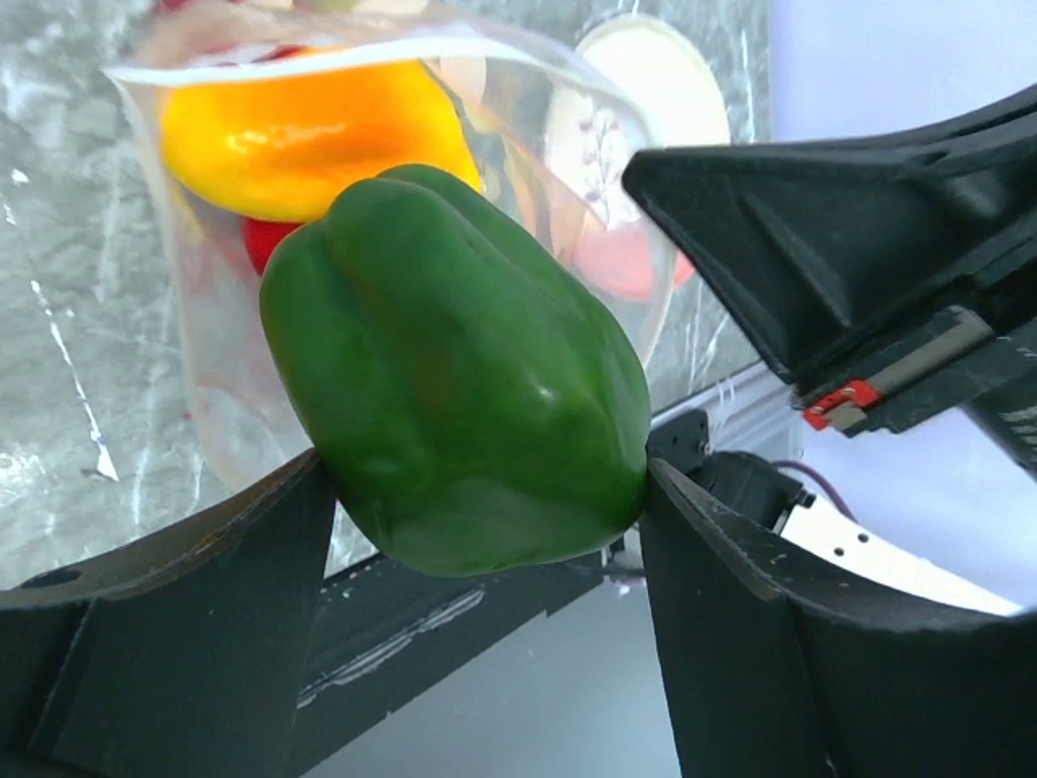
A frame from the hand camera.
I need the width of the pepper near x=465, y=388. That'd be about 6.8 cm.
